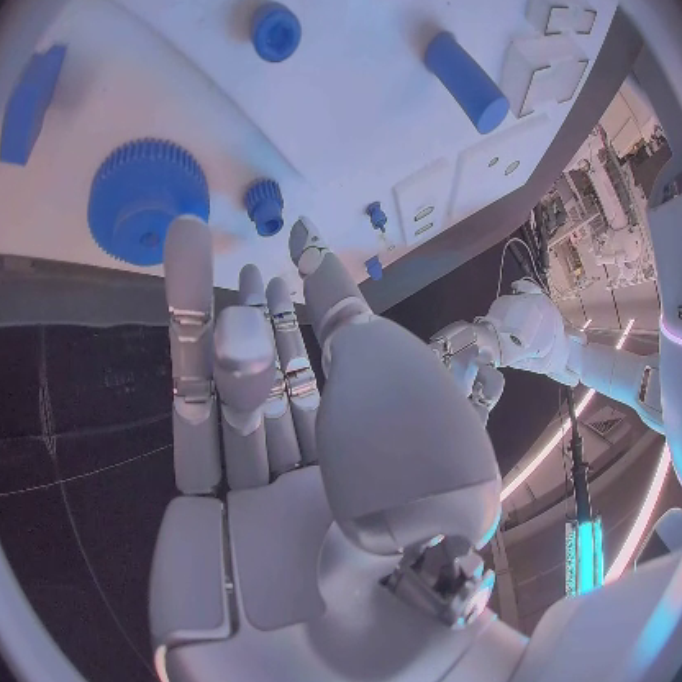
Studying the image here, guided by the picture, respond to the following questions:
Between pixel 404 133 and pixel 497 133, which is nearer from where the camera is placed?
pixel 404 133

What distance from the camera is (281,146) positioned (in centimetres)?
8.3

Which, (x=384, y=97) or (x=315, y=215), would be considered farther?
(x=315, y=215)

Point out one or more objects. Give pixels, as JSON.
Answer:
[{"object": "large gear", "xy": [148, 200]}]

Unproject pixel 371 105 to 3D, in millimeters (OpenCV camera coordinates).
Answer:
(14, -87, 79)

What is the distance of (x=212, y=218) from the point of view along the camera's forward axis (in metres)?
0.112

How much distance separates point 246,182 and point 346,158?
57 mm

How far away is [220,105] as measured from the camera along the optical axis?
61 millimetres

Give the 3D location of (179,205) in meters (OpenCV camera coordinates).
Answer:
(-0.072, -0.047, 0.075)

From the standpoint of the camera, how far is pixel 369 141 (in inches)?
4.01

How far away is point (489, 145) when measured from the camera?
0.138m

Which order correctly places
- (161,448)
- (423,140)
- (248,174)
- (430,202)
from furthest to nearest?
(161,448)
(430,202)
(423,140)
(248,174)

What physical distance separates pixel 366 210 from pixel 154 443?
663 mm

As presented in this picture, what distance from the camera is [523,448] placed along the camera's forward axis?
1040 millimetres

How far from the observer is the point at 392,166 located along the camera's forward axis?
141 millimetres

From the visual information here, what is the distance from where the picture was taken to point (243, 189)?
4.18 inches

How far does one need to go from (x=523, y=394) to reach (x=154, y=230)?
150.7cm

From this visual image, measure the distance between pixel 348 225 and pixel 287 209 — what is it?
69 millimetres
